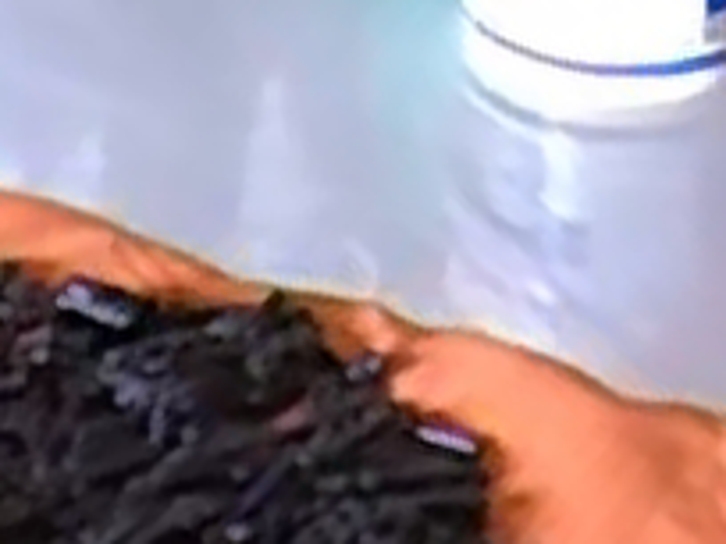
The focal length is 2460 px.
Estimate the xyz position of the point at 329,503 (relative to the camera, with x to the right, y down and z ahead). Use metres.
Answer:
(-0.007, 0.049, 0.529)

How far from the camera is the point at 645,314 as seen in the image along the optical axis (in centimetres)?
182.9

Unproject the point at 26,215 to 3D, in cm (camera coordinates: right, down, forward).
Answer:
(-8.6, -1.5, 64.4)

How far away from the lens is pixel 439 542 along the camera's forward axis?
1.696 ft

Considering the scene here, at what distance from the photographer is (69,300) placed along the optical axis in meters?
0.591

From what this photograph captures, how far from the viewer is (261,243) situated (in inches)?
80.33

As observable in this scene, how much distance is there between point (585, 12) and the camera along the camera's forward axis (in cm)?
168.2

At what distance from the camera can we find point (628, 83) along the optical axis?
1710 millimetres

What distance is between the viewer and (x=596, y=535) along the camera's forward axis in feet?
1.724

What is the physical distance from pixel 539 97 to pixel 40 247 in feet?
3.688

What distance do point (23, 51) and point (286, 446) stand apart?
148.7 centimetres

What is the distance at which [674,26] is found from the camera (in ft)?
5.483

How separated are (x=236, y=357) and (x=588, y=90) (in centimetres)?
116.2

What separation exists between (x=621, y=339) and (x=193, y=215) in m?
0.378

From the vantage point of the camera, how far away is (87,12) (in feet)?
6.438

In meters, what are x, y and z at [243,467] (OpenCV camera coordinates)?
(-0.025, 0.042, 0.538)
